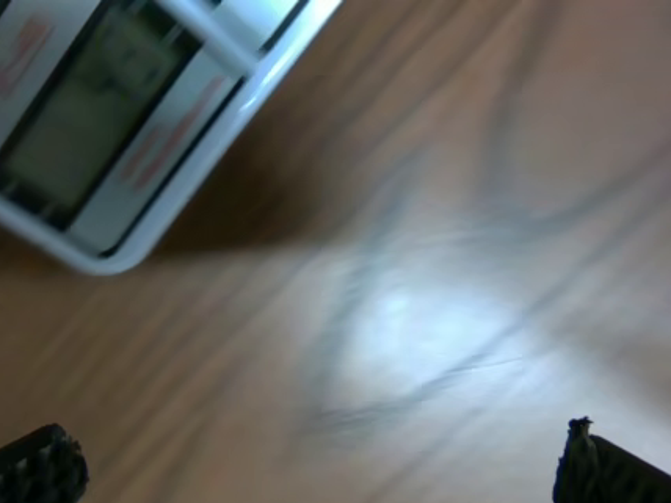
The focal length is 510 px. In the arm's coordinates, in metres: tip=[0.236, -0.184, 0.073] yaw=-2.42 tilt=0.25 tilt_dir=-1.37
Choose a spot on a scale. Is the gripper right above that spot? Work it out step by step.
Scale: pixel (65, 107)
Going straight down, the gripper lands at: (291, 320)
Gap right in the image ~ -0.060 m
Gap up in the image ~ 0.068 m
Image right, in the arm's axes = (cos(yaw), sin(yaw)) = (cos(-2.42), sin(-2.42)) = (-0.751, -0.661)
Image up, in the arm's axes = (-sin(yaw), cos(yaw)) = (0.661, -0.751)
Move = gap right * image right + gap up * image up = -0.060 * (-0.751, -0.661) + 0.068 * (0.661, -0.751) = (0.090, -0.011) m
Goal = tip + move = (0.236, -0.184) + (0.090, -0.011) = (0.326, -0.195) m
Distance to move = sqrt(0.090**2 + (-0.011)**2) = 0.091 m
Lined up (within 0.02 m)? 0.091 >= 0.02, so no
